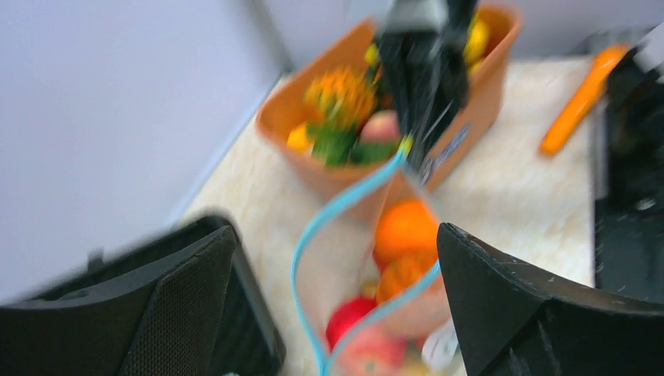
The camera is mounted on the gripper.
Q1. Considering only the image, should the orange fruit at [406, 230] be slid left or right to align with the gripper?
A: right
B: left
A1. B

Q2. Sideways direction to move the gripper toward the food at [406, 269]?
A: right
B: left
A2. A

